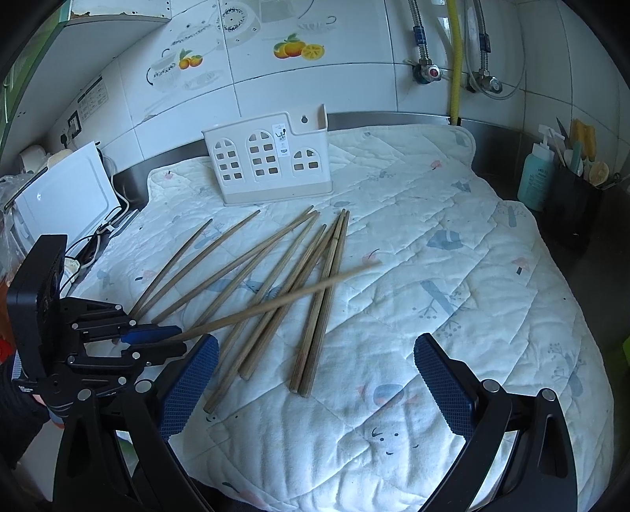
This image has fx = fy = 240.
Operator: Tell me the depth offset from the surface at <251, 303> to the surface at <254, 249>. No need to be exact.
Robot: Roughly 6 centimetres
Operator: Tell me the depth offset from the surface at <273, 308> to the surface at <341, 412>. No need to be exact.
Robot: Roughly -7 centimetres
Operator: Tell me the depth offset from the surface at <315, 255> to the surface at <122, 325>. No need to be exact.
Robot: Roughly -9 centimetres
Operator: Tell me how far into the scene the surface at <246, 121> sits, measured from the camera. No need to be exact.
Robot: Roughly 29 centimetres
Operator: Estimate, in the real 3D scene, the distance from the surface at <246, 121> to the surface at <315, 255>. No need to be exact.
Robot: Roughly 22 centimetres
